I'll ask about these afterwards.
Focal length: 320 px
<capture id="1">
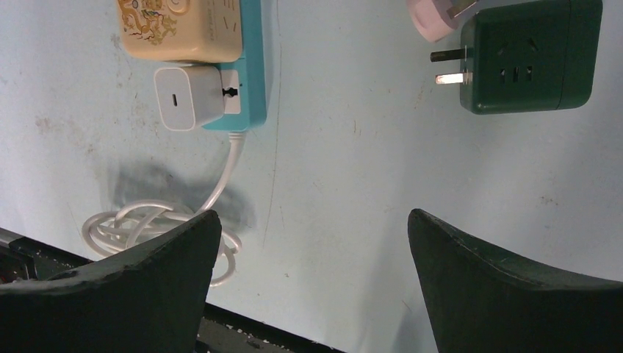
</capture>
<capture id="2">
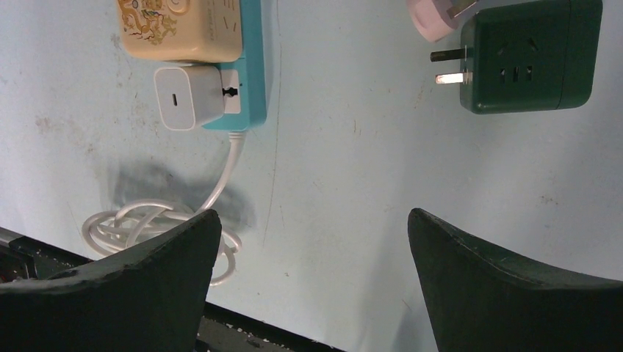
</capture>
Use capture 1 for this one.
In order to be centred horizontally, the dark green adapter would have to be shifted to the left.
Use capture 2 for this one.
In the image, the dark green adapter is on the right.
